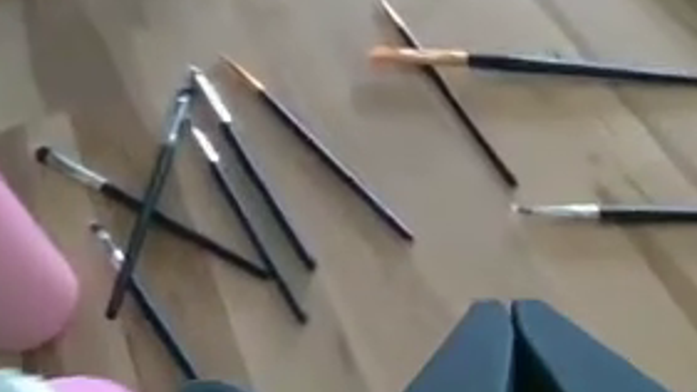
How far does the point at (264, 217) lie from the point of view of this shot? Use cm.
39.4 centimetres.
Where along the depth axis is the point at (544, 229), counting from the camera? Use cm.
36.7 centimetres.
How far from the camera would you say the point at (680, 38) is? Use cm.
42.8 centimetres.
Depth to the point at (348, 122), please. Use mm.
424 millimetres.
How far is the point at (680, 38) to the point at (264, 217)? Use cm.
24.7 centimetres.
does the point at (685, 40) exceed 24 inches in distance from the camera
No.
